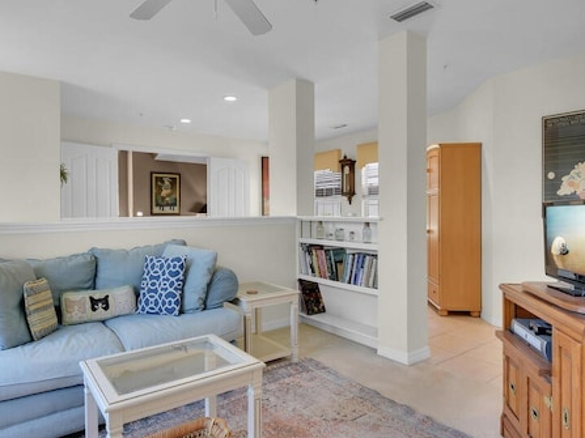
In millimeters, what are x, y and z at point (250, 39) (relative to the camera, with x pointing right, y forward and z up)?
(-335, 3100, 1430)

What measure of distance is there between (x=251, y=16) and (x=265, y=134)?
15.5 ft

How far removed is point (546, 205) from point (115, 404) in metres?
1.92

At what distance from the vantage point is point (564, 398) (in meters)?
1.40

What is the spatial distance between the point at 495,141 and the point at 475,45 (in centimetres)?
113

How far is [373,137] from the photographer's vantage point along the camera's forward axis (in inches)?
244

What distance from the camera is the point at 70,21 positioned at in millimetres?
2744

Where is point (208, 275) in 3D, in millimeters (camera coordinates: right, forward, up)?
(-596, 2751, -399)

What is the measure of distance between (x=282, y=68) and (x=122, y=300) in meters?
2.51

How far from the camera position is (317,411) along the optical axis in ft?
7.44

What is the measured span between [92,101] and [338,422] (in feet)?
14.8

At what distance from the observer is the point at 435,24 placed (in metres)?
2.86

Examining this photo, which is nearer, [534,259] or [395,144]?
[395,144]

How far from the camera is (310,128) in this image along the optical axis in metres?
4.16

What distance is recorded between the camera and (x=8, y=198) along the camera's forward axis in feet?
12.0

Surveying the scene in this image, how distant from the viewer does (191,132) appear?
6614 mm

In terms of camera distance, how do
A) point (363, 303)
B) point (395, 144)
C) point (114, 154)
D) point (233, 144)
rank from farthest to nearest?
point (233, 144), point (114, 154), point (363, 303), point (395, 144)

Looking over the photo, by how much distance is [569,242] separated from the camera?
5.24 feet

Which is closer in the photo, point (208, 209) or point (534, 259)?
point (534, 259)

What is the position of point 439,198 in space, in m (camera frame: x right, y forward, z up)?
(1.63, 4.36, 0.23)

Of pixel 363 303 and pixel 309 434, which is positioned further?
pixel 363 303

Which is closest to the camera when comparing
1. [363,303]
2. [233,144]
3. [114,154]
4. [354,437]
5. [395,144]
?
[354,437]

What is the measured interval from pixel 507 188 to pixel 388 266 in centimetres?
172
